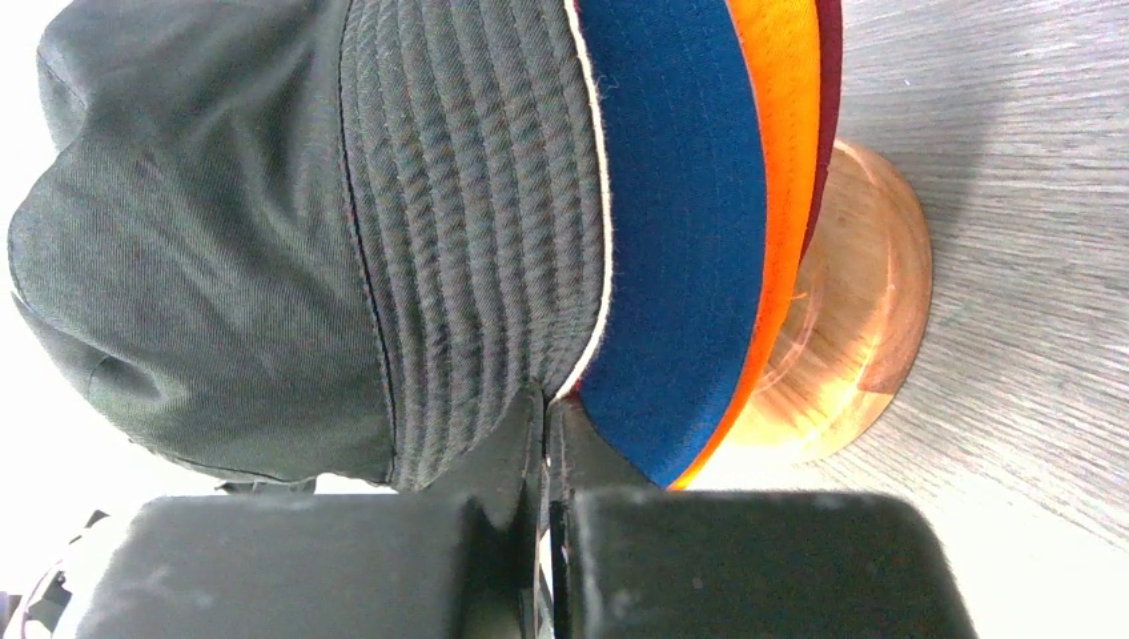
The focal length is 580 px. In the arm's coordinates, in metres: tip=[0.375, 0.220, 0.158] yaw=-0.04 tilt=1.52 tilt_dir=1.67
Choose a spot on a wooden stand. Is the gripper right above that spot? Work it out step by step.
Wooden stand: at (844, 352)
Going straight down, the gripper lands at: (545, 396)
Error right in the picture ≈ -0.010 m, after correcting for the viewing angle (in raw pixels, the point is right of the landing spot)
Error up in the picture ≈ 0.044 m
Picture right, in the arm's axes = (cos(yaw), sin(yaw)) = (cos(-0.04), sin(-0.04)) = (0.999, -0.040)
Picture up, in the arm's axes = (-sin(yaw), cos(yaw)) = (0.040, 0.999)
Move = error right × picture right + error up × picture up = -0.010 × (0.999, -0.040) + 0.044 × (0.040, 0.999) = (-0.008, 0.044) m
Target = tip + move = (0.375, 0.220) + (-0.008, 0.044) = (0.367, 0.264) m
Distance to move = √((-0.008)² + 0.044²) = 0.045 m
Lined up (within 0.02 m)? 0.045 ≥ 0.02, so no
